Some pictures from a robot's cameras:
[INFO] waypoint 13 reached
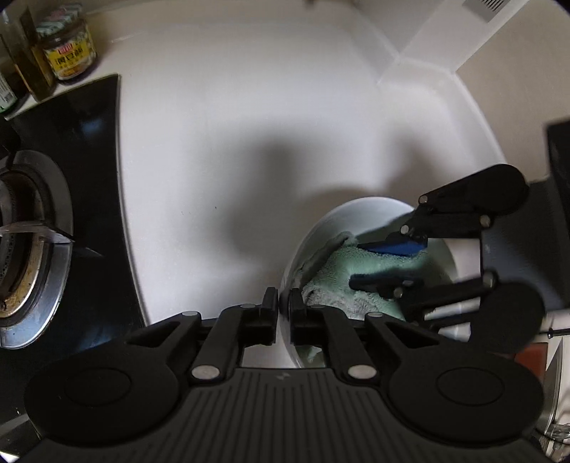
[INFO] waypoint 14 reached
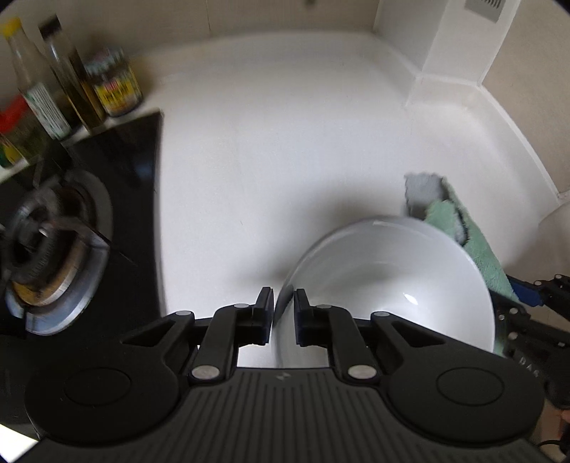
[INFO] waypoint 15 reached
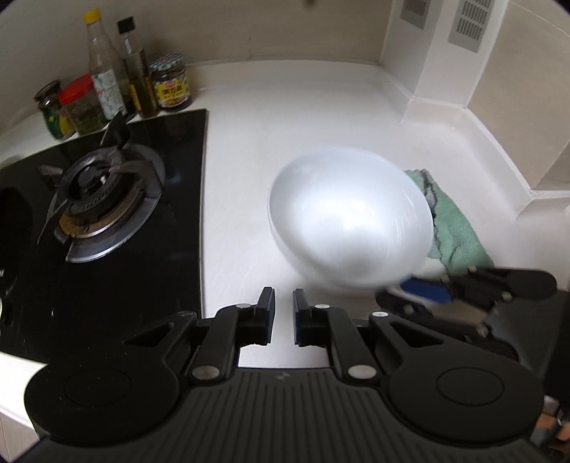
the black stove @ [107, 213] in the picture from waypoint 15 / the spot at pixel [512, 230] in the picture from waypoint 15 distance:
59cm
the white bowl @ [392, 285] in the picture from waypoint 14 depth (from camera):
18cm
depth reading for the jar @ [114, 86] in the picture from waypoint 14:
26cm
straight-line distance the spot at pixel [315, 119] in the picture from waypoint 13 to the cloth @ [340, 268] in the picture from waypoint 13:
18cm
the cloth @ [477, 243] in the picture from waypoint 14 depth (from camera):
19cm
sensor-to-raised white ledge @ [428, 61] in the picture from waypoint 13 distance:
30cm
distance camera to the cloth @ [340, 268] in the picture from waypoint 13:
20cm
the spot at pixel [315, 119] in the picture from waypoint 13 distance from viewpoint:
28cm
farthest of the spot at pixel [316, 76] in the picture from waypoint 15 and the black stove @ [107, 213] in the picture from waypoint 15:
The spot at pixel [316, 76] in the picture from waypoint 15
